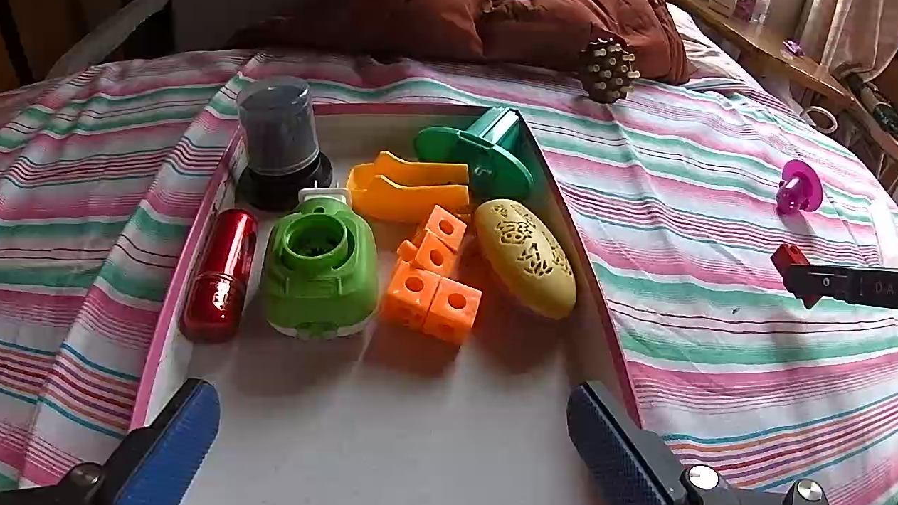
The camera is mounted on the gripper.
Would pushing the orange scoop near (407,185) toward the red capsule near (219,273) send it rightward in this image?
No

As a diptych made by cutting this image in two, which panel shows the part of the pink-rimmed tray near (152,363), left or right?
Left

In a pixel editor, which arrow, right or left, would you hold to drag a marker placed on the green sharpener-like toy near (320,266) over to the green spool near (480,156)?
Right

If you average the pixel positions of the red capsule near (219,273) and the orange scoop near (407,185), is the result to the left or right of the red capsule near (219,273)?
Right

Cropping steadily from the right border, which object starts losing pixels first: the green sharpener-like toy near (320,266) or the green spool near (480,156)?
The green spool

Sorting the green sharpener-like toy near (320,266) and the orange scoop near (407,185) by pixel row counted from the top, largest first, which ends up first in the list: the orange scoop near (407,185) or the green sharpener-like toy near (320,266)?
The green sharpener-like toy

